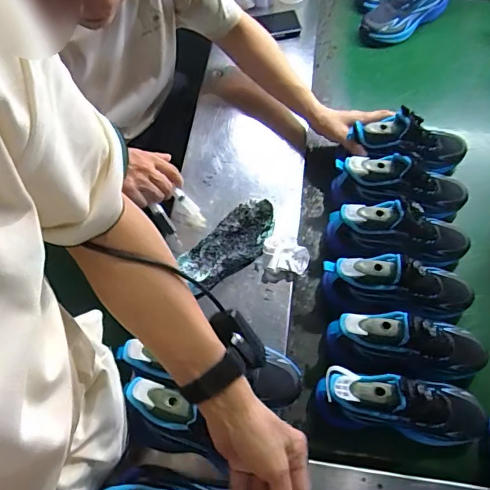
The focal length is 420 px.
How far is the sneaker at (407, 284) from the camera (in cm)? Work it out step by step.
Edge pixels: (320, 285), (474, 292)
Physical size across the view ≈ 25.7 cm
Size in the image = √((474 - 320)² + (292 - 285)²) = 154 px
Depth = focal length · physical size / size in the image = 420 · 25.7 / 154 = 70.1 cm
